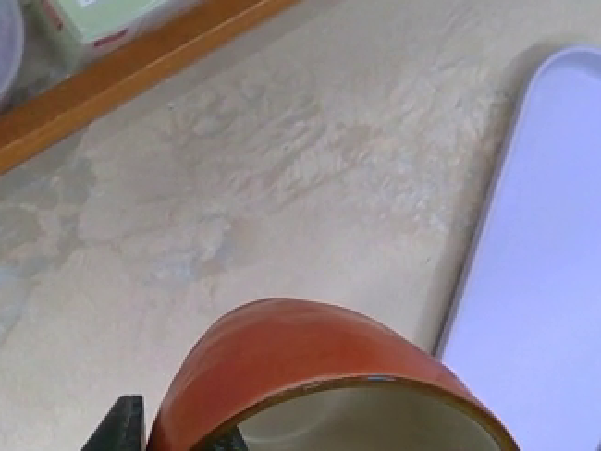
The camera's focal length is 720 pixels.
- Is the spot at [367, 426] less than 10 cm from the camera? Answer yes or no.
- no
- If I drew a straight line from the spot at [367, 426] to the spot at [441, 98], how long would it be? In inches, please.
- about 9.2 in
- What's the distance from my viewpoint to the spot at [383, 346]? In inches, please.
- about 4.8 in
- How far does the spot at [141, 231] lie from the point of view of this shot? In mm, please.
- about 303 mm
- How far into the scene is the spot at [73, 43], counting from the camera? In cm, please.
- about 25.4 cm
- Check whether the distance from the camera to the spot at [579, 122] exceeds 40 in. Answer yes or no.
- no
